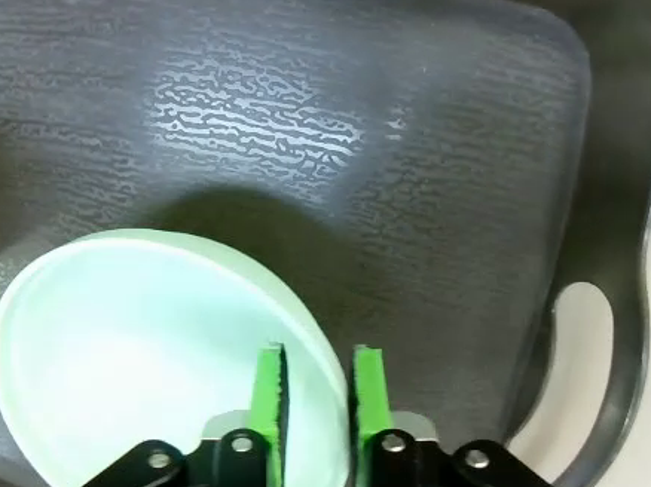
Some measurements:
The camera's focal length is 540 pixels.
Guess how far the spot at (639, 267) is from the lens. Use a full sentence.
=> From the viewpoint of this photo, the spot at (639, 267) is 146 millimeters away.
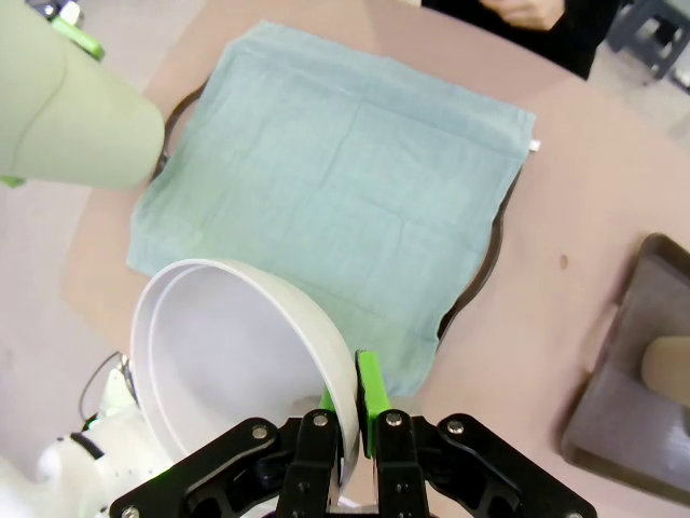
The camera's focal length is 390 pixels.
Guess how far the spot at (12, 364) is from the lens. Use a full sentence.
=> From the viewpoint of this photo, the spot at (12, 364) is 1355 millimeters away.
